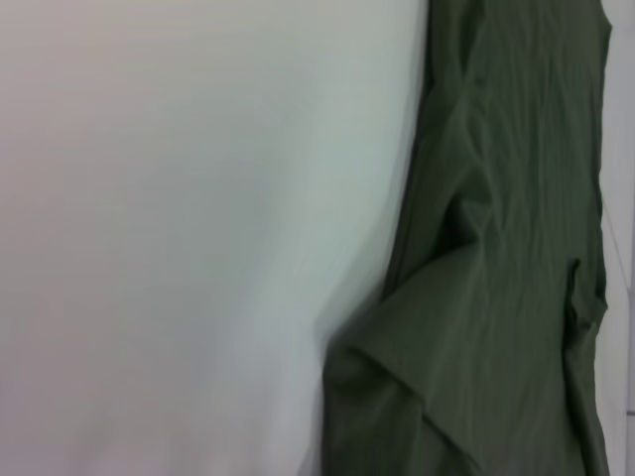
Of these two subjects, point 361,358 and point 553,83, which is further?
point 553,83

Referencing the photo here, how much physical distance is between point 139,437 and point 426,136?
0.191 meters

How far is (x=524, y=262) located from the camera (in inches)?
16.82

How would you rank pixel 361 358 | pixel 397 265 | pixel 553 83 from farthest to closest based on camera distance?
pixel 553 83 → pixel 397 265 → pixel 361 358

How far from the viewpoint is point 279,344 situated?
7.38 inches

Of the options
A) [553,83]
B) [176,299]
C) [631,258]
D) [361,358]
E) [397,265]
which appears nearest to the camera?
[176,299]

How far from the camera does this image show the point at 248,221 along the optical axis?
177mm

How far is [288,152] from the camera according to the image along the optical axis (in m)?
0.196

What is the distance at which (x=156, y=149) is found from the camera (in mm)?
147

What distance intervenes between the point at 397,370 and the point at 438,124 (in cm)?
12.1

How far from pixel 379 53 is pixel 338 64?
37mm

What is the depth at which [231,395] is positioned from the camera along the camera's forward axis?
167mm

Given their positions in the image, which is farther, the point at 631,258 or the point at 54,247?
the point at 631,258

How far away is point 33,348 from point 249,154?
0.084m

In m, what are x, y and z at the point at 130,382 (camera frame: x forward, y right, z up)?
(0.138, -0.041, -0.032)

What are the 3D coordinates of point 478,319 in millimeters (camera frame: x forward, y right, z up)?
(331, 92, -43)

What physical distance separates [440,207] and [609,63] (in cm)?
71.6

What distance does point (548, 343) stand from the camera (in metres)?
0.479

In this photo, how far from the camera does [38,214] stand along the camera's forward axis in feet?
0.395

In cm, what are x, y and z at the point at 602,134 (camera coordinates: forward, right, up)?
(76.3, 36.5, 13.5)

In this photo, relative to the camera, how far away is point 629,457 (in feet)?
2.952

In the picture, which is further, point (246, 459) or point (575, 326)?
point (575, 326)
